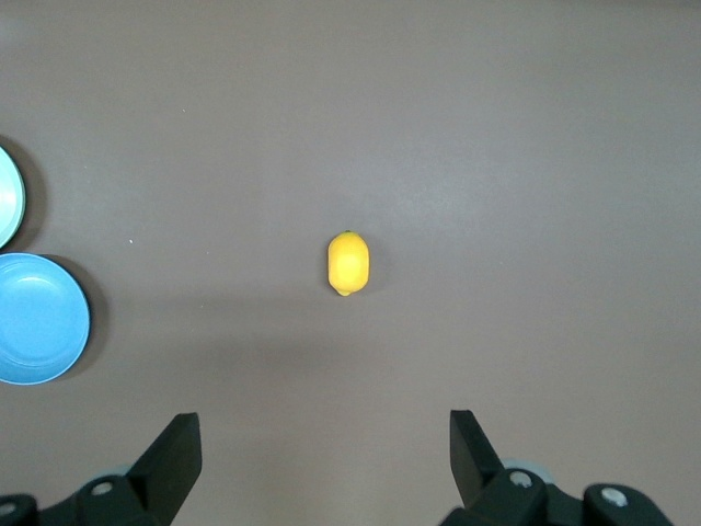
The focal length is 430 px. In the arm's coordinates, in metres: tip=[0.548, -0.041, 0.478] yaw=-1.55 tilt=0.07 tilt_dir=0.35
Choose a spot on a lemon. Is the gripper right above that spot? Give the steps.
Lemon: at (348, 254)
Spot straight below the gripper: (349, 291)
Error right in the picture ≈ 0.000 m
Error up in the picture ≈ 0.051 m
Picture right, in the arm's axes = (cos(yaw), sin(yaw)) = (cos(-1.55), sin(-1.55)) = (0.021, -1.000)
Picture up, in the arm's axes = (-sin(yaw), cos(yaw)) = (1.000, 0.021)
Move = error right · picture right + error up · picture up = 0.000 · (0.021, -1.000) + 0.051 · (1.000, 0.021) = (0.051, 0.001) m
Target = tip + move = (0.548, -0.041) + (0.051, 0.001) = (0.599, -0.040) m
Length of the move = √(0.051² + 0.001²) = 0.051 m
Lined up (within 0.02 m)? 0.051 ≥ 0.02, so no
